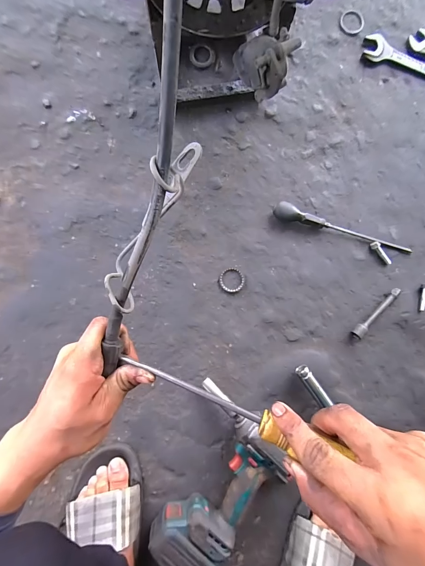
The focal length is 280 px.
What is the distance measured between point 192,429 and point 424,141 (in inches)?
29.73

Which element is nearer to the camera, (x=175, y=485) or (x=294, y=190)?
(x=175, y=485)

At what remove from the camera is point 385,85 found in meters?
0.606

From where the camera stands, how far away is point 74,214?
0.526 metres

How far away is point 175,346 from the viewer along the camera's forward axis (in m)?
0.522

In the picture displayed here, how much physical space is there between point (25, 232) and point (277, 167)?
51.5 centimetres

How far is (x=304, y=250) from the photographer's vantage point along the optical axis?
56.6 cm

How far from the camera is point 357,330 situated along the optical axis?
54.8cm

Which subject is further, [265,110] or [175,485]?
[265,110]

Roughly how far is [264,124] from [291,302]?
37.6cm

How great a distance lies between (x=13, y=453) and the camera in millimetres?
225

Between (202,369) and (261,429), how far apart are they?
327 mm

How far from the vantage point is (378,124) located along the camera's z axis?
1.967ft

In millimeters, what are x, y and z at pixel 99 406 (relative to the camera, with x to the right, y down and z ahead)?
(-93, 101, 229)

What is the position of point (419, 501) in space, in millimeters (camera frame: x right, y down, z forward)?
(103, 109, 143)

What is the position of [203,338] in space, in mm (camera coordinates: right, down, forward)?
(-18, 104, 533)

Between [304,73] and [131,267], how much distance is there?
63.4 cm

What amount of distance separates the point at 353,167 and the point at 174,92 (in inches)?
21.41

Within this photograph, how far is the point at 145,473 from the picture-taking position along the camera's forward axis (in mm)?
501

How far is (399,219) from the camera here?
58.5 cm

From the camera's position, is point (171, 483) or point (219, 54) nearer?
point (171, 483)
